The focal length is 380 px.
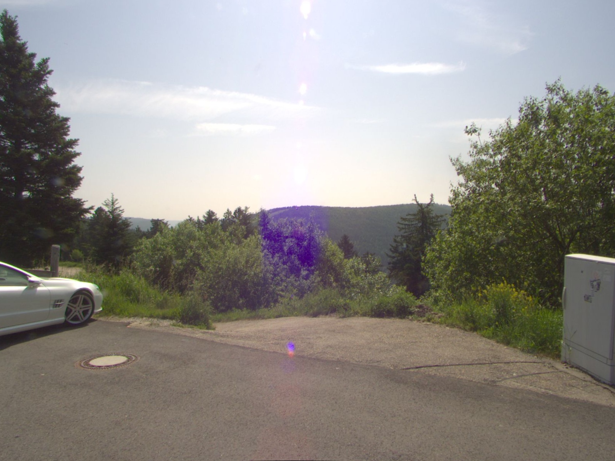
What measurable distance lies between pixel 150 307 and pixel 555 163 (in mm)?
9460

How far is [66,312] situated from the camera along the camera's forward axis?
674 cm

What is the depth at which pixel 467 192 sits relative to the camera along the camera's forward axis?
12065 mm

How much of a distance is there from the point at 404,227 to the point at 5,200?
5279cm

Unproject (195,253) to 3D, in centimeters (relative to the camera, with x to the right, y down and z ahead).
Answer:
(-705, 140, 2329)

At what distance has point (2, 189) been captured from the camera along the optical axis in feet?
57.1

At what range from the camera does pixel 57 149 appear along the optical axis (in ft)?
64.0

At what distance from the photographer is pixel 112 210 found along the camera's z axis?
2880 centimetres

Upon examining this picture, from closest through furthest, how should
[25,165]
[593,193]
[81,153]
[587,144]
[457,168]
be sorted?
1. [593,193]
2. [587,144]
3. [457,168]
4. [25,165]
5. [81,153]

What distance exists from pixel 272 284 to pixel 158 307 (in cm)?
643

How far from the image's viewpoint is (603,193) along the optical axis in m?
9.72

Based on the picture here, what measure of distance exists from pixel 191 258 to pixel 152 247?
3.53 m

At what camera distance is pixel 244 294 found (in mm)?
15378

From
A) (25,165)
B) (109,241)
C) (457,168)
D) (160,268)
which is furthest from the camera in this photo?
(109,241)

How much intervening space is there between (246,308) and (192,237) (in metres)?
11.2

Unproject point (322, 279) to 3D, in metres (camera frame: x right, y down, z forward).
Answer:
(0.70, 2.27, 18.10)

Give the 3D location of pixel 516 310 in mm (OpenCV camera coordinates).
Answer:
(3493, 1299, 6442)

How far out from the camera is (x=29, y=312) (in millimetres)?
5769

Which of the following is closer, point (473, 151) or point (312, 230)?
point (473, 151)

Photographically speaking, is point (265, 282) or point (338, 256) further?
point (338, 256)

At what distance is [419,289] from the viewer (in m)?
59.3

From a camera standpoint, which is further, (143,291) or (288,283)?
(288,283)

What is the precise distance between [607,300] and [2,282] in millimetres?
8471
